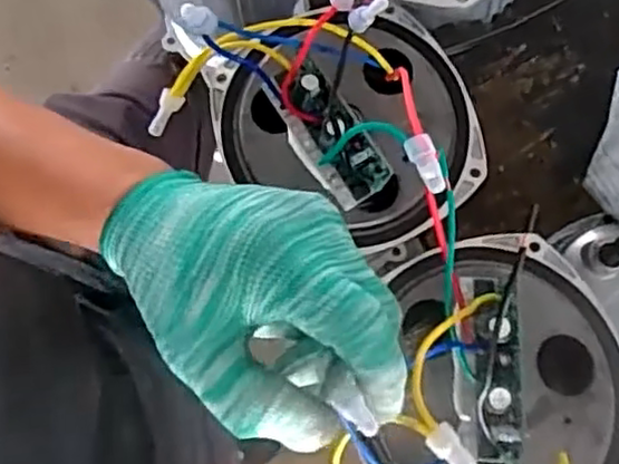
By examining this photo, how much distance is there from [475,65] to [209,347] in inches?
16.61

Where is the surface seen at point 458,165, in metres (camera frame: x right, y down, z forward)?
(0.078, -0.037, 0.384)

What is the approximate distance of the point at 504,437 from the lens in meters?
0.33

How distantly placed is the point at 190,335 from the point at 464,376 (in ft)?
0.44

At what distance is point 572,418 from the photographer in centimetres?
35.9

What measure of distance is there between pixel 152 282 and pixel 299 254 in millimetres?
70

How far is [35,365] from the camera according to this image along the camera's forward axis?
341 millimetres

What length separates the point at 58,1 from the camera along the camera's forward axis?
1573 mm

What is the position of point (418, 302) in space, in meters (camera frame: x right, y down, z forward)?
(0.053, 0.032, 0.370)

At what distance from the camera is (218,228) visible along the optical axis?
0.984 feet

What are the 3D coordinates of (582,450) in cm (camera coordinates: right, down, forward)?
(12.2, 9.4, 35.5)

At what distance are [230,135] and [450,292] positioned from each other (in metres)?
0.14

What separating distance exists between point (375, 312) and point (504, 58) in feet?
1.36

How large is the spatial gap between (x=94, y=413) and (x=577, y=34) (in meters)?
0.51

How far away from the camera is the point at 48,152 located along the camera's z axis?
338 millimetres

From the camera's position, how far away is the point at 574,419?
358mm

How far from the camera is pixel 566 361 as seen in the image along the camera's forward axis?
364 mm

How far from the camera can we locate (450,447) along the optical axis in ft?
0.97
